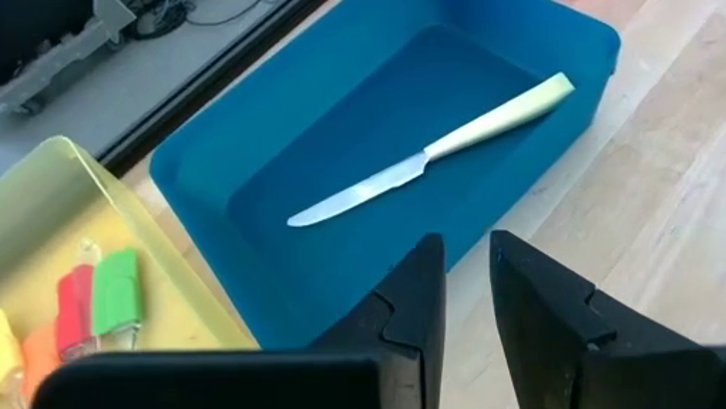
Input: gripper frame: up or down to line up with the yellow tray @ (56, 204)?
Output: down
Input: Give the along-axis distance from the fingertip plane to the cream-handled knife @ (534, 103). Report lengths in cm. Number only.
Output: 20.9
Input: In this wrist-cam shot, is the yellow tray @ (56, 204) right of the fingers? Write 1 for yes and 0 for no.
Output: 0
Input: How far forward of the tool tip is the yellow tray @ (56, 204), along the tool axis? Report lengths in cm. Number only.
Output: 23.1
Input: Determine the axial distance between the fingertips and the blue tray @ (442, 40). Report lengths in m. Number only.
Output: 0.299
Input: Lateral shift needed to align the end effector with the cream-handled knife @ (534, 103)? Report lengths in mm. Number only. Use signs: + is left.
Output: -66
